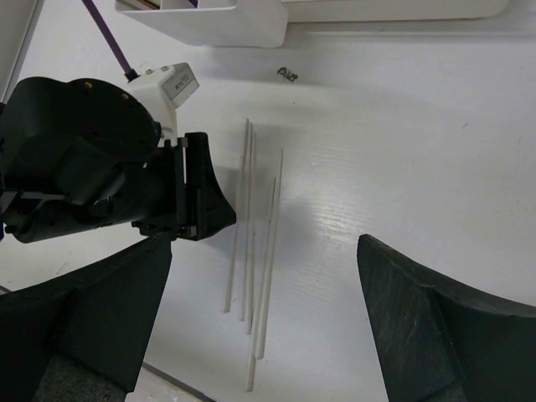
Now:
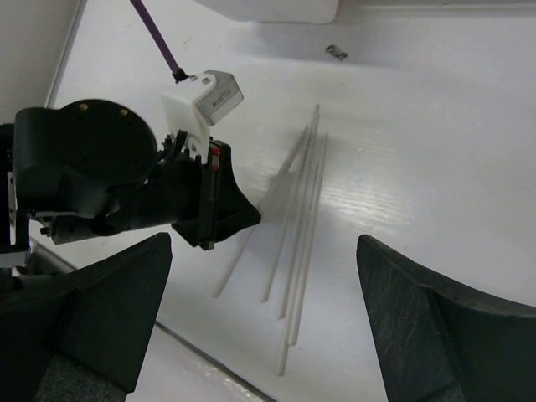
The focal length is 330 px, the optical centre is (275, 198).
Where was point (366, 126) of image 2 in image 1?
[318, 141]
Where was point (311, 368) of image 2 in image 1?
[280, 379]
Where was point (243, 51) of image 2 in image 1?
[199, 73]
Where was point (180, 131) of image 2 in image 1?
moved
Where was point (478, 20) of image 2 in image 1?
[410, 45]
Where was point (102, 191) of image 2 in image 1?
moved
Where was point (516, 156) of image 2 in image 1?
[450, 163]
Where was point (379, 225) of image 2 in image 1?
[336, 234]
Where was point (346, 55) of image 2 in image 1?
[296, 77]
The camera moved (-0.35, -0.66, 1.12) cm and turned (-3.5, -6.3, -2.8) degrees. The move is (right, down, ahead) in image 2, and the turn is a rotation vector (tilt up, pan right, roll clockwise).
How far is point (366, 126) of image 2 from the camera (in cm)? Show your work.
In image 1: (318, 141)
Lens distortion: small
With the camera's turn undone = (318, 141) rotated by (3.5, 6.3, 2.8) degrees = (360, 122)
Shift in x = 360 - 366 = -6 px, too small to triangulate
Estimated depth ≈ 34.6 cm
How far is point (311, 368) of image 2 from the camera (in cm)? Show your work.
In image 1: (280, 379)
Lens distortion: small
With the camera's turn undone = (280, 379) rotated by (3.5, 6.3, 2.8) degrees = (308, 356)
Shift in y = 356 - 368 = -12 px
Pixels from centre = 356 - 198 = 158 px
Depth = (focal length * move down - pixels from centre * move ahead) / shift = (330 * (-0.66) - 158 * 1.12) / (-12) = (-217.8 - 176.96) / (-12) = -394.76 / (-12) = 32.9 cm
